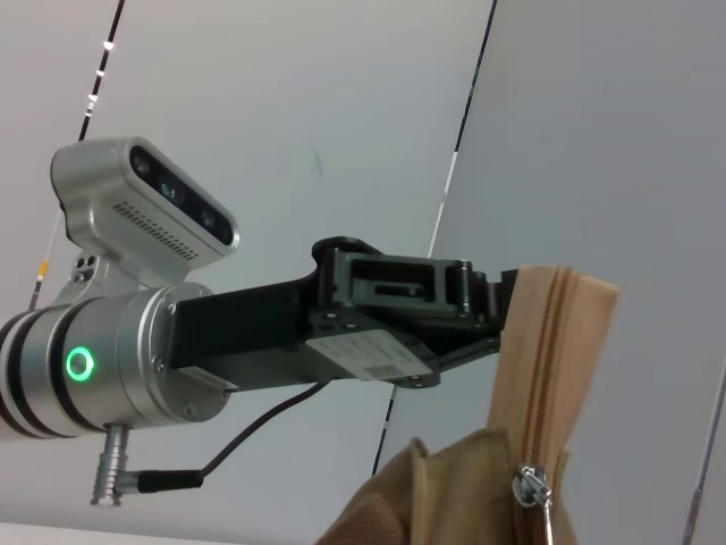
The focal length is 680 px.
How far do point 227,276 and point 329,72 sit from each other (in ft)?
0.88

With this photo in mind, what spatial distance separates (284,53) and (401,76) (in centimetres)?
15.7

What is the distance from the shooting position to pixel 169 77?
28.18 inches

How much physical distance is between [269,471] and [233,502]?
51mm

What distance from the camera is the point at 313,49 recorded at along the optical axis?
2.608 ft

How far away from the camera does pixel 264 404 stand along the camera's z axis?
0.80 meters

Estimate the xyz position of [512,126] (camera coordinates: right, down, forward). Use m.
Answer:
(0.175, -0.183, 0.855)

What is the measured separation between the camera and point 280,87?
77.7cm

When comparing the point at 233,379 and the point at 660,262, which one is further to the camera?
the point at 660,262

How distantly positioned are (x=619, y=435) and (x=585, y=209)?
23.4 cm

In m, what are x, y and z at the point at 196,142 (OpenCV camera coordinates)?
(-0.185, -0.140, 0.734)

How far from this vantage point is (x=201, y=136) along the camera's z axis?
2.413ft

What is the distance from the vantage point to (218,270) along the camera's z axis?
2.480 ft

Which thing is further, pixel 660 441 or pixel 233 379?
pixel 660 441

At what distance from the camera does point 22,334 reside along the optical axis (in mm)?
326

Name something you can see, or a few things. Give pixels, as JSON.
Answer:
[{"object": "silver slider", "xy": [530, 487]}, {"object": "zipper", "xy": [553, 342]}]

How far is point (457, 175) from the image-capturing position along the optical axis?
91.1 cm

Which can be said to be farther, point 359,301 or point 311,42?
point 311,42
